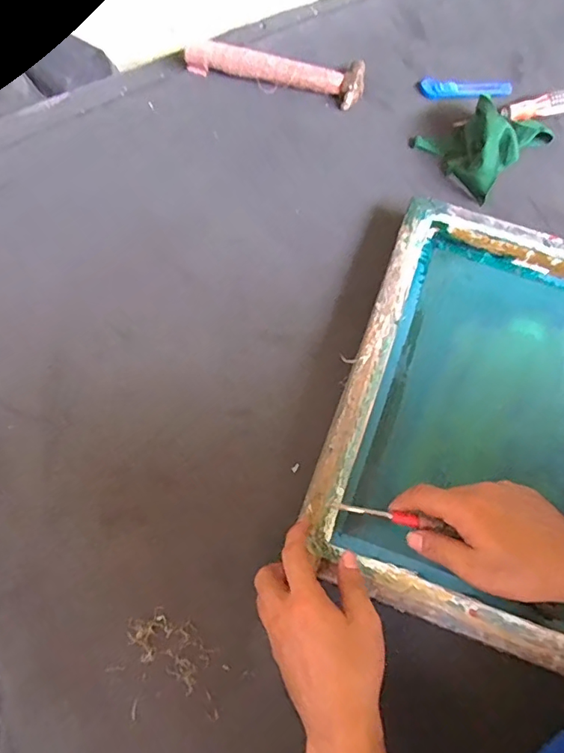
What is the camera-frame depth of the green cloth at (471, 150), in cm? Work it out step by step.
Opposite edges: (470, 195), (545, 125)
Physical size across the line of sight ≈ 14.1 cm
Size in pixels = √((545 - 470)² + (195 - 125)²) = 103 px
Focal length ≈ 500 px
Depth = focal length × physical size / size in pixels = 500 × 14.1 / 103 = 68.4 cm
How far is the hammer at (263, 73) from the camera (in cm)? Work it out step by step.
Opposite edges: (183, 59), (364, 83)
Physical size across the line of sight ≈ 27.0 cm
Size in pixels = √((364 - 183)² + (83 - 59)²) = 183 px
Depth = focal length × physical size / size in pixels = 500 × 27.0 / 183 = 73.8 cm
